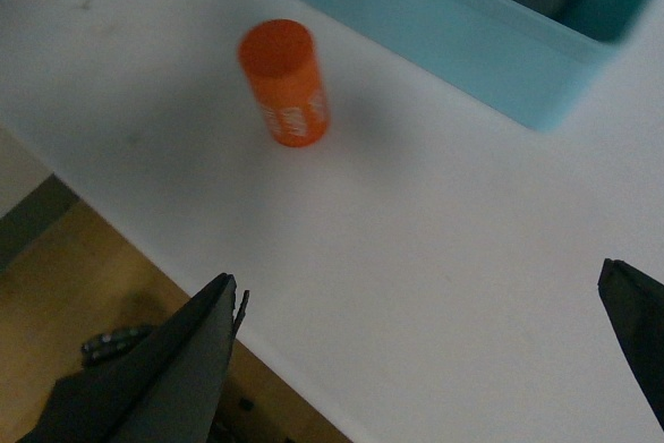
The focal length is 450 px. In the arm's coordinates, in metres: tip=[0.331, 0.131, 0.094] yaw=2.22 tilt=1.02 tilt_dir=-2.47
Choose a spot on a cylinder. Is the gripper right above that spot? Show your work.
Cylinder: at (286, 84)
Where the gripper would land: (382, 364)
Offset right in the image ≈ -0.055 m
Offset up in the image ≈ 0.140 m
Image right, in the arm's axes = (cos(yaw), sin(yaw)) = (cos(2.22), sin(2.22)) = (-0.605, 0.797)
Image up, in the arm's axes = (-sin(yaw), cos(yaw)) = (-0.797, -0.605)
Move = offset right · image right + offset up · image up = -0.055 · (-0.605, 0.797) + 0.140 · (-0.797, -0.605) = (-0.078, -0.129) m
Goal = tip + move = (0.331, 0.131) + (-0.078, -0.129) = (0.253, 0.002) m
Length of the move = √((-0.078)² + (-0.129)²) = 0.151 m
Lined up (within 0.02 m)? 0.151 ≥ 0.02, so no
